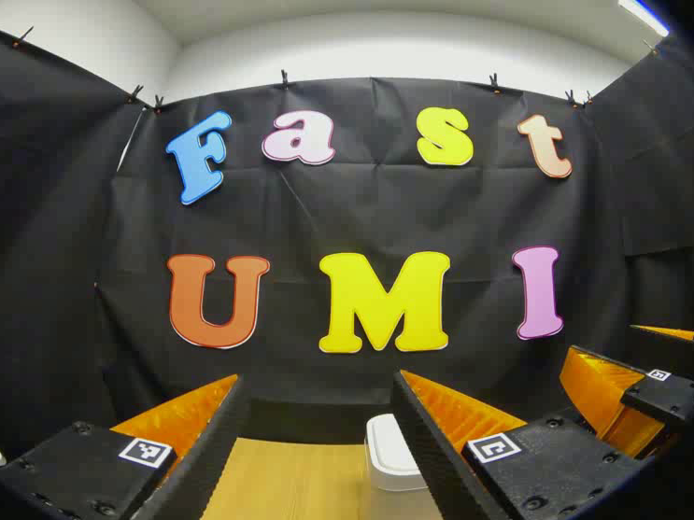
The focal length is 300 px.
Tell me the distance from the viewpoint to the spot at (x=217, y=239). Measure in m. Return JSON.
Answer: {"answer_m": 0.726}
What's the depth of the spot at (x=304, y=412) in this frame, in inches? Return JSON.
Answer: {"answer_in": 23.8}
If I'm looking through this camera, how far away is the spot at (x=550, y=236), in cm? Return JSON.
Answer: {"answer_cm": 67.2}
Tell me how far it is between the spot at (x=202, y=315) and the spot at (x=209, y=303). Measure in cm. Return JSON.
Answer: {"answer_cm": 3.8}
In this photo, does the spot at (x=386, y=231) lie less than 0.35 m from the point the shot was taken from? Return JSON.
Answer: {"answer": false}
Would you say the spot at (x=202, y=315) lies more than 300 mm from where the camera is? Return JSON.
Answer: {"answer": true}
